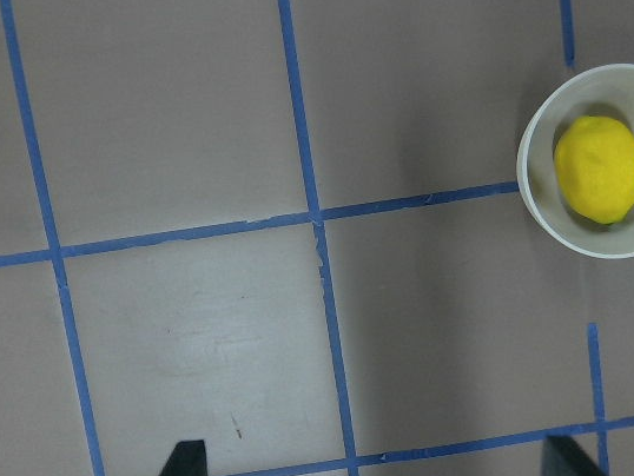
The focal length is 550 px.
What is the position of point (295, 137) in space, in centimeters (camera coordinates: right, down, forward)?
(-1.9, -9.0, 49.2)

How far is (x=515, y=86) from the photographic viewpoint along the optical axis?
48.7 cm

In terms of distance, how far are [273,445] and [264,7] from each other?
15.78 inches

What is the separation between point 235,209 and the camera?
498mm

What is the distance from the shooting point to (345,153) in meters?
0.49

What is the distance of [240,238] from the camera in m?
0.50

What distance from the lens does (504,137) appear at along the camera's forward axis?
19.33 inches

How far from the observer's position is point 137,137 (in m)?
0.49

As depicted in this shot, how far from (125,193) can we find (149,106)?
8.1cm

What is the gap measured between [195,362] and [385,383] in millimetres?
181

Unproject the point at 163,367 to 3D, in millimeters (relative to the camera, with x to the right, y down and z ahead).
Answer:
(-144, 121, 512)

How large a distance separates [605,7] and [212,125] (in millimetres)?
361

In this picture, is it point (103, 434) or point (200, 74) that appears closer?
point (200, 74)

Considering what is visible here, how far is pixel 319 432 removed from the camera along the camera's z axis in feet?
1.70

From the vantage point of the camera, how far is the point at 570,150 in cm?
44.5

